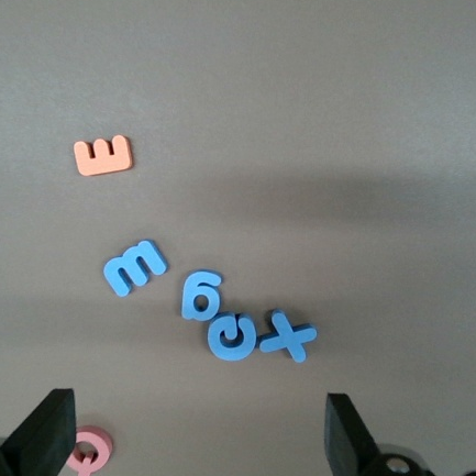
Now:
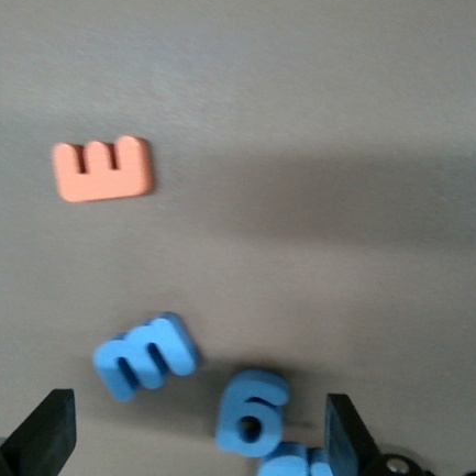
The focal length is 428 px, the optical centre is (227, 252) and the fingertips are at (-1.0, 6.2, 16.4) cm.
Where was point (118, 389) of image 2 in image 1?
[119, 288]
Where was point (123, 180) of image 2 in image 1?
[116, 161]
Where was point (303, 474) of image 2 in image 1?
[235, 327]
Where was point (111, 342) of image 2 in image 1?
[113, 259]
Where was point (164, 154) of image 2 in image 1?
[140, 144]
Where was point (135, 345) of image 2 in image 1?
[129, 259]
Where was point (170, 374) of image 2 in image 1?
[152, 274]
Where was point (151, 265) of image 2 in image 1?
[135, 211]
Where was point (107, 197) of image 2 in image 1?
[107, 171]
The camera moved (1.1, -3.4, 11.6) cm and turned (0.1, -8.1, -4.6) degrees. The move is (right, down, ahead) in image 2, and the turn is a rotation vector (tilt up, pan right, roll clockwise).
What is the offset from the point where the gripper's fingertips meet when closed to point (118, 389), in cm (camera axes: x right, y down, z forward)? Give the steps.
Same point in image 1: (119, 288)
Lens distortion: small
Without the rotation = (119, 288) rotated by (-0.1, 8.1, 4.6) degrees = (179, 282)
Disparity in y = 282 - 389 = -107 px
Pixels from centre = 282 - 252 = 30 px
Depth = (focal length * move down - pixels from centre * move ahead) / disparity = (428 * (-3.4) - 30 * 11.6) / (-107) = (-1455.2 - 348) / (-107) = -1803.2 / (-107) = 16.9 cm
Right of the camera = (x - centre x) * depth / focal length = (118 - 227) * 16.9 / 428 = -4.3 cm
Down from the camera = (y - centre y) * depth / focal length = (389 - 252) * 16.9 / 428 = 5.4 cm
Offset = (right, down, depth) - fingertips = (-4.3, 5.4, 16.9) - (-1.0, 6.2, 16.4) = (-3.3, -0.8, 0.5) cm
Is that point where the fingertips would close? maybe
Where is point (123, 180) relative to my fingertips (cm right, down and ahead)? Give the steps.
Same point in image 1: (116, 161)
Lens distortion: small
Without the rotation = (116, 161) rotated by (-0.1, 8.1, 4.6) degrees = (186, 158)
Disparity in x = 186 - 123 = 63 px
Pixels from centre = 186 - 227 = -41 px
Depth = (focal length * move right - pixels from centre * move ahead) / disparity = (428 * 1.1 - (-41) * 11.6) / 63 = (470.8 - (-475.6)) / 63 = 946.4 / 63 = 15.0 cm
Right of the camera = (x - centre x) * depth / focal length = (123 - 227) * 15.0 / 428 = -3.6 cm
Down from the camera = (y - centre y) * depth / focal length = (180 - 252) * 15.0 / 428 = -2.5 cm
Offset = (right, down, depth) - fingertips = (-3.6, -2.5, 15.0) - (-1.0, 6.2, 16.4) = (-2.6, -8.7, -1.4) cm
Is that point where the fingertips would close? no
